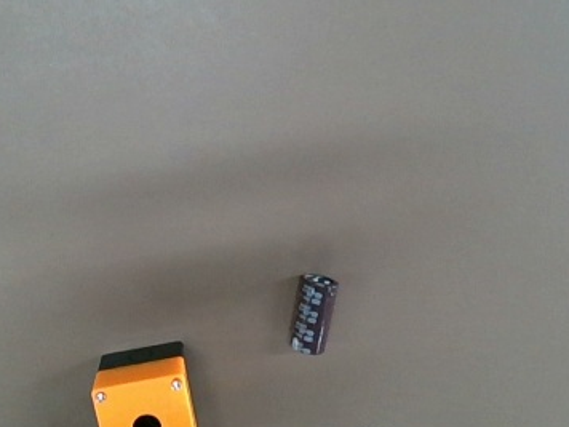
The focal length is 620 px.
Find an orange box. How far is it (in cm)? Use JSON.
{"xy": [143, 389], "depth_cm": 47.1}
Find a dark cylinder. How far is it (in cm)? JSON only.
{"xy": [317, 290], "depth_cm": 50.2}
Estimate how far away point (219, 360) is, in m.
0.536
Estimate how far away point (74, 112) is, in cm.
47.8
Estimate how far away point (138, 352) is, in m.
0.522
